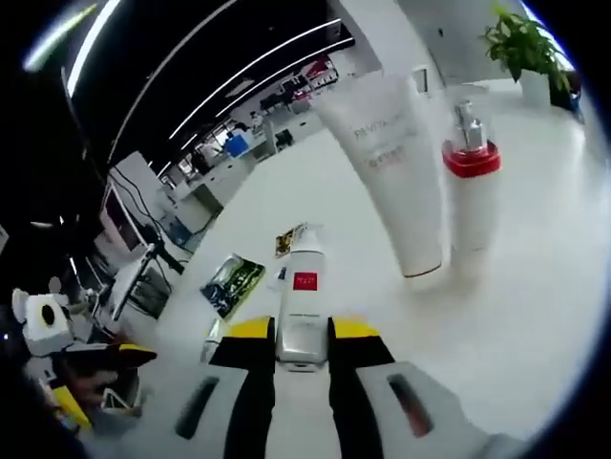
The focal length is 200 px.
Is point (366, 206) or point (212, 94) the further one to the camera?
point (212, 94)

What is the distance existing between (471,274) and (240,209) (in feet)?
2.142

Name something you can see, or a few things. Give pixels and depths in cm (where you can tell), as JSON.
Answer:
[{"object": "red collar", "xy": [473, 164]}, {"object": "white worktop", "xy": [535, 316]}, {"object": "red label", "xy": [305, 281], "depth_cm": 11.6}, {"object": "potted plant", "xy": [520, 43]}, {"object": "tall white tube", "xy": [391, 163], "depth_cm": 10.2}]

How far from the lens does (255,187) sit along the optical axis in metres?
0.772

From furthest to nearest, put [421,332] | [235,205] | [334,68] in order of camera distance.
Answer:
[334,68] > [235,205] > [421,332]

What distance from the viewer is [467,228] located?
0.111 m

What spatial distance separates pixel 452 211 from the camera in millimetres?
115

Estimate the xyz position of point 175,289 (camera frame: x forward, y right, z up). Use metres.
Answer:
(0.491, -0.380, -0.177)

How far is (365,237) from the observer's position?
0.271 metres

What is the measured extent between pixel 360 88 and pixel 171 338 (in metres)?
0.503

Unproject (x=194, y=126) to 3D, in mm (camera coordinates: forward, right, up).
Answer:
(4359, -2959, 2788)

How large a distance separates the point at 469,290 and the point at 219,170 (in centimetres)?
298.8

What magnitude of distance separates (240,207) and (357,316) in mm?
598

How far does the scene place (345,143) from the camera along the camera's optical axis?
0.106 meters

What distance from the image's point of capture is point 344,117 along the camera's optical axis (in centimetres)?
9.3

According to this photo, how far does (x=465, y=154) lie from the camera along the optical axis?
0.084 m

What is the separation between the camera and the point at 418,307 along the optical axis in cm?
16.1

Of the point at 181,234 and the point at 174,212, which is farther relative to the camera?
the point at 181,234
